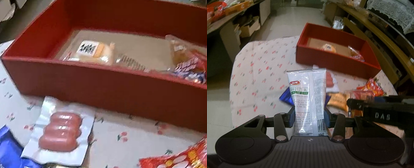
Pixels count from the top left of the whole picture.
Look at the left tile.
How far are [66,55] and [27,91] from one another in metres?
0.096

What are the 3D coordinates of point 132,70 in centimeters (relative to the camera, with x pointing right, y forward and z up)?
(2.8, 22.3, 1.4)

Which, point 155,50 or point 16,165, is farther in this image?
point 155,50

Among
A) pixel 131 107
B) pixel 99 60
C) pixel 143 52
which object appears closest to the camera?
pixel 131 107

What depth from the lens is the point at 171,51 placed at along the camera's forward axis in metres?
0.317

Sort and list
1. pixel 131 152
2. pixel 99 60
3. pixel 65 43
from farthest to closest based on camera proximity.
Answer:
pixel 65 43
pixel 99 60
pixel 131 152

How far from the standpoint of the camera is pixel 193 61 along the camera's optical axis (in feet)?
0.944

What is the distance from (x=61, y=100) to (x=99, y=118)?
2.34 inches

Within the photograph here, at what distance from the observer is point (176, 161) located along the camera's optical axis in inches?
8.05

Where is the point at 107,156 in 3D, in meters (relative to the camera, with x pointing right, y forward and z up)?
(0.005, 0.232, -0.076)

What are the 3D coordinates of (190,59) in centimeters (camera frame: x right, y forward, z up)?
(11.7, 29.2, 3.9)

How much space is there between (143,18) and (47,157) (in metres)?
0.271

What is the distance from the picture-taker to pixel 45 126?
26.1 centimetres

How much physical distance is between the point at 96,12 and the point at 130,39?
0.075 meters

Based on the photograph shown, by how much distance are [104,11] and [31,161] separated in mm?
279

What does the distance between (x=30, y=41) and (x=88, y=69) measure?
132 millimetres

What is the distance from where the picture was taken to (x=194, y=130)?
0.246 m

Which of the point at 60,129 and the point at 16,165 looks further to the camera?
the point at 60,129

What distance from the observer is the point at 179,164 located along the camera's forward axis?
7.99 inches

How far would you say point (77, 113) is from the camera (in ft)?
0.903

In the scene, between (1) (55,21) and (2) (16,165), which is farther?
(1) (55,21)

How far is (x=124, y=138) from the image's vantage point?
24.7 centimetres

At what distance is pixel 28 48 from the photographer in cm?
31.8
